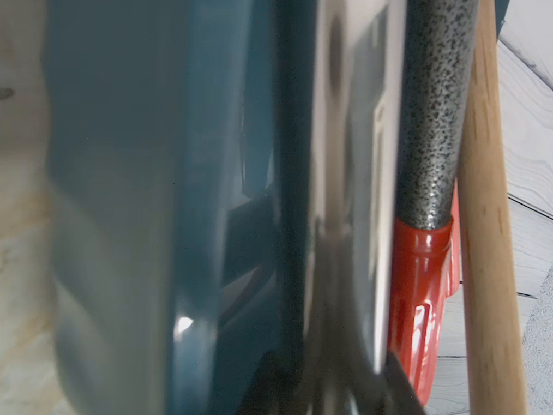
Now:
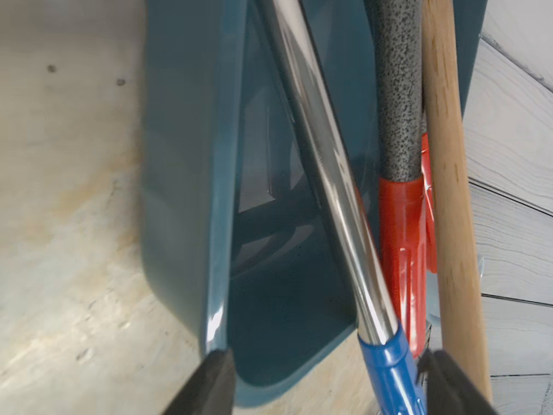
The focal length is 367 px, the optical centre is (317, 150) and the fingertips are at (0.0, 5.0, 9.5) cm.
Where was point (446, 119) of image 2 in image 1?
[488, 145]
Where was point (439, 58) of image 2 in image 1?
[479, 59]
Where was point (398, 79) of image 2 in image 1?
[439, 101]
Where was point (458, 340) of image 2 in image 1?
out of view
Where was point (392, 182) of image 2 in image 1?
[415, 229]
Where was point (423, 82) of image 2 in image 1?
[466, 102]
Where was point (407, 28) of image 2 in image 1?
[460, 33]
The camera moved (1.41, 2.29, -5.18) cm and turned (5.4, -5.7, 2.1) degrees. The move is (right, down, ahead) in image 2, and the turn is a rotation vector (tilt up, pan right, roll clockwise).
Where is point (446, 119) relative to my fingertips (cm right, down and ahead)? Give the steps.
Same point in image 1: (488, 145)
Lens distortion: small
With the camera's turn undone = (488, 145) rotated by (-5.4, 5.7, -2.1) degrees = (536, 173)
Shift in x = 536 - 446 = 90 px
Pixels from centre = 536 - 317 = 219 px
Depth = (focal length · move right - pixels from centre · move ahead) / shift = (367 · 1.41 - 219 · (-5.18)) / 90 = (517.47 - (-1134.42)) / 90 = 1651.89 / 90 = 18.4 cm
Right of the camera = (x - centre x) · depth / focal length = (446 - 317) · 18.4 / 367 = 6.5 cm
Down from the camera = (y - centre y) · depth / focal length = (119 - 150) · 18.4 / 367 = -1.6 cm
From the fingertips = (right, down, depth) - fingertips = (6.5, -1.6, 18.4) - (0.0, 5.0, 9.5) = (6.5, -6.6, 8.9) cm
Between the fingers? no
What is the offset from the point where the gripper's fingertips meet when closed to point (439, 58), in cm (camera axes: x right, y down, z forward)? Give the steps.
Same point in image 1: (479, 59)
Lens distortion: small
With the camera's turn undone = (479, 59) rotated by (-5.4, 5.7, -2.1) degrees = (518, 85)
Shift in x = 518 - 439 = 79 px
Pixels from centre = 518 - 317 = 201 px
Depth = (focal length · move right - pixels from centre · move ahead) / shift = (367 · 1.41 - 201 · (-5.18)) / 79 = (517.47 - (-1041.18)) / 79 = 1558.65 / 79 = 19.7 cm
Right of the camera ≈ 6.6 cm
Down from the camera ≈ -4.7 cm
From the fingertips = (right, down, depth) - fingertips = (6.6, -4.7, 19.7) - (0.0, 5.0, 9.5) = (6.6, -9.7, 10.2) cm
Between the fingers? no
